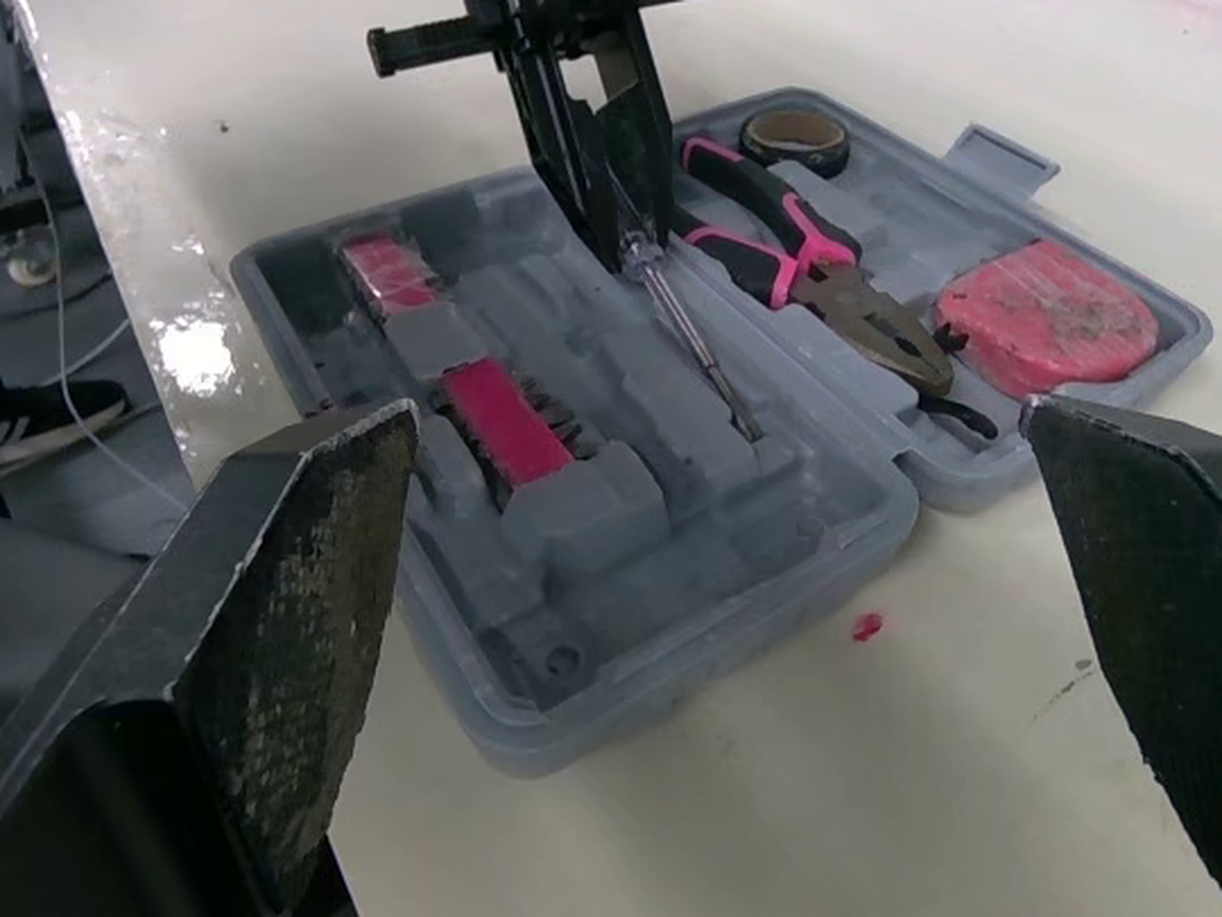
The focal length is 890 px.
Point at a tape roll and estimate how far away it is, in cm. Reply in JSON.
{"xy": [793, 136], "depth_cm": 34.9}
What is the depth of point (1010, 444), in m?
0.24
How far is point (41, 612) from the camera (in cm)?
32.8
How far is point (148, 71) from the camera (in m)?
0.45
